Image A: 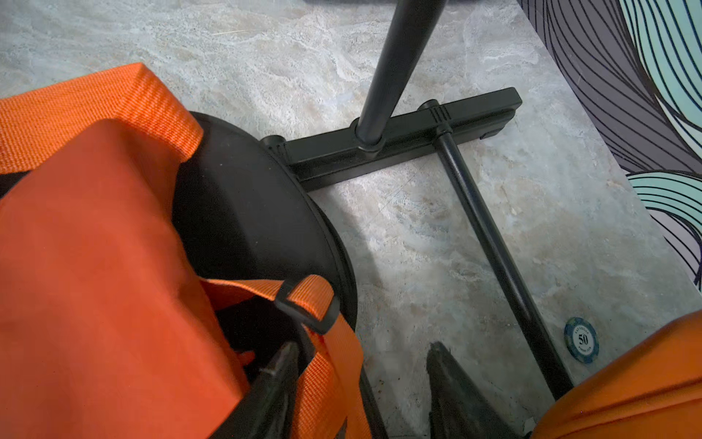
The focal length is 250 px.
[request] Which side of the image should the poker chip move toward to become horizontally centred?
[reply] left
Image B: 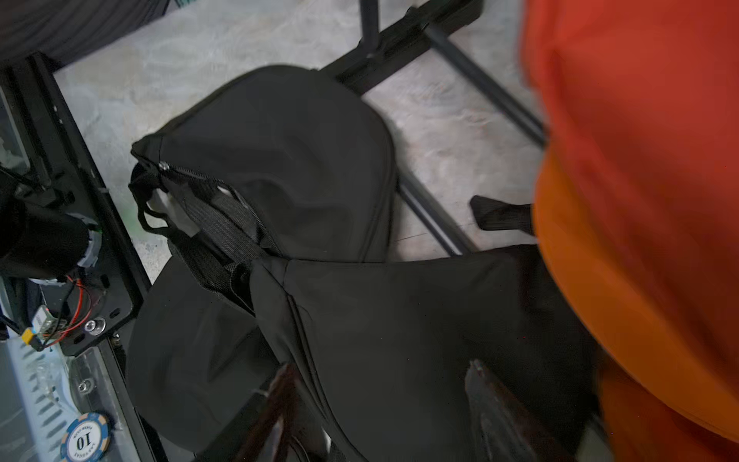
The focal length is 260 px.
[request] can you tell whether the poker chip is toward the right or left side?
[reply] left
